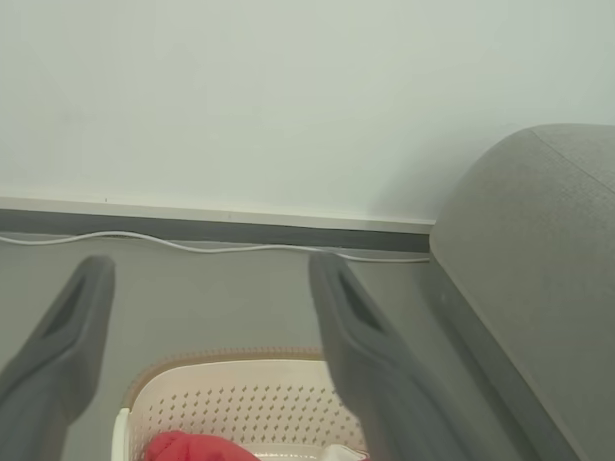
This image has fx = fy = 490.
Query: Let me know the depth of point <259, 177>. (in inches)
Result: ~32.3 inches
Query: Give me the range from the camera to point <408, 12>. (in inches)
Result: ~27.8 inches
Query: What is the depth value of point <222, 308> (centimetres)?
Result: ~74.2 centimetres
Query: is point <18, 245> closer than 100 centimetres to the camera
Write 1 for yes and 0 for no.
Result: 1
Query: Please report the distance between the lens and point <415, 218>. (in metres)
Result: ~0.972 metres
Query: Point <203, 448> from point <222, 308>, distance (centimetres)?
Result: ~28.6 centimetres
